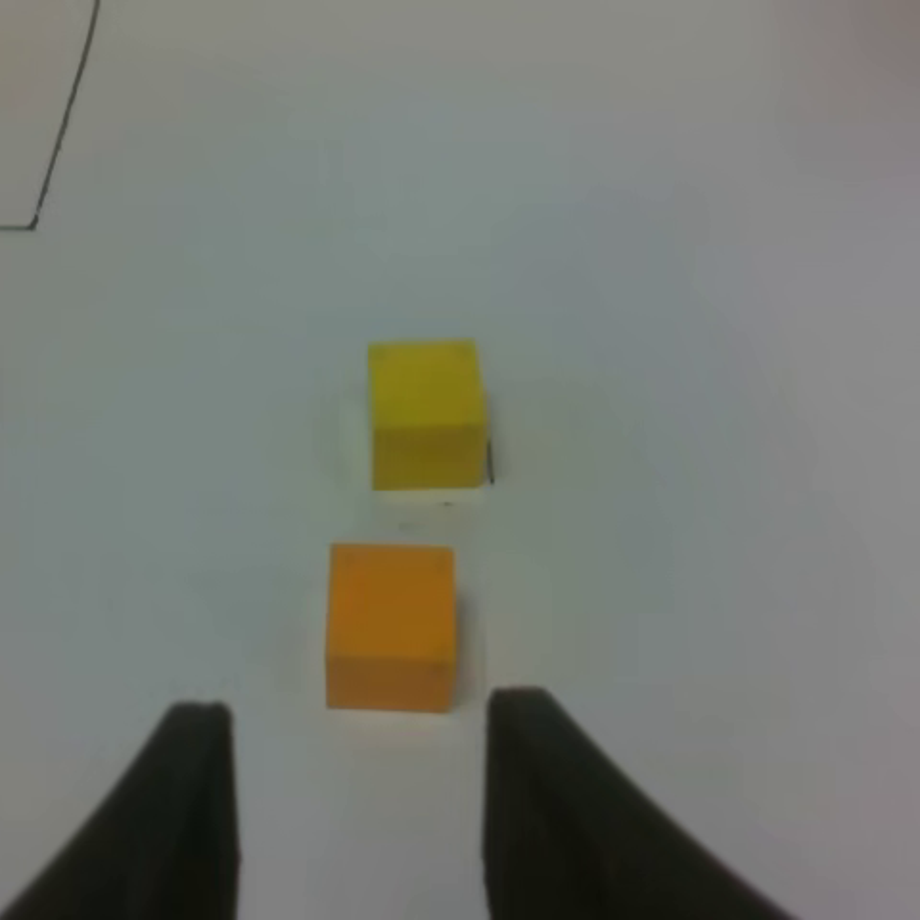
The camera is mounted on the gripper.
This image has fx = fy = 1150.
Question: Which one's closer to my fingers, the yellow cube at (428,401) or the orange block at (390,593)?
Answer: the orange block

